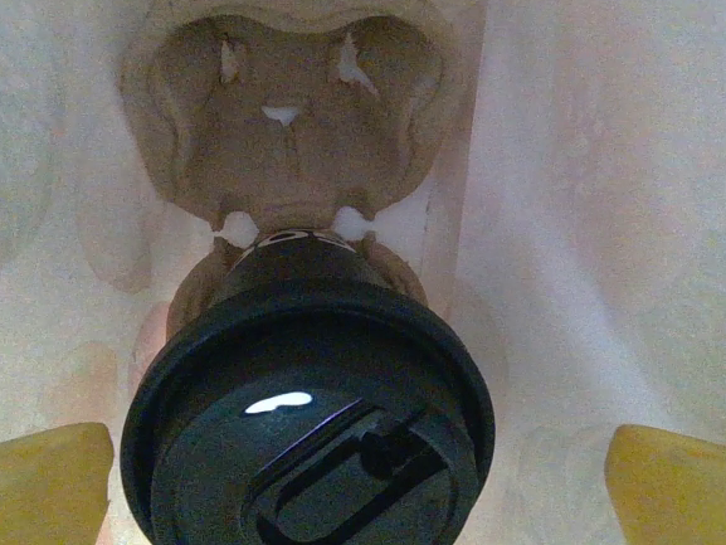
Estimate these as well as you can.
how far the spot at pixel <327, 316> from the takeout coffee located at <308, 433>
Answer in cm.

Estimated: 2.0 centimeters.

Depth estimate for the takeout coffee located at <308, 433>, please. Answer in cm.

It's about 8.0 centimeters away.

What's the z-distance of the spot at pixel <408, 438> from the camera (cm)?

8.2 centimeters or so.

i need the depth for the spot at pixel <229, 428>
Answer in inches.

It's about 3.1 inches away.

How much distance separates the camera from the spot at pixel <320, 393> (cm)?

Looks like 7.8 centimeters.

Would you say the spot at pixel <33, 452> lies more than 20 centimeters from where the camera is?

no

